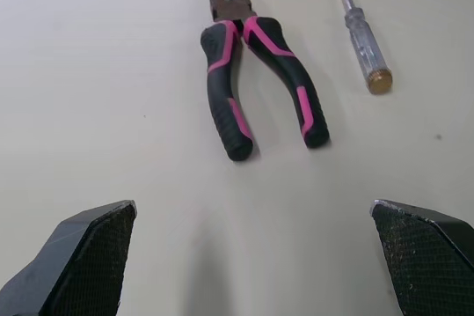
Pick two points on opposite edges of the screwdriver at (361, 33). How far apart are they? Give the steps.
Physical span ~ 1.1 cm
Opposite edges: (351, 37), (370, 30)
Span in the image = sqrt((370 - 351)**2 + (37 - 30)**2) = 20 px
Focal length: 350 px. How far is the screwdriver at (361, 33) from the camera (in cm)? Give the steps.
Distance from the camera = focal length * physical span / span in the image = 350 * 1.1 / 20 = 19.3 cm
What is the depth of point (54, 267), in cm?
6.3
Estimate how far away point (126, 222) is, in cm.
9.5
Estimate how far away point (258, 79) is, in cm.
19.7
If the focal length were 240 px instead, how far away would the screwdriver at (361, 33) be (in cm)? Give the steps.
Distance from the camera = focal length * physical span / span in the image = 240 * 1.1 / 20 = 13.2 cm
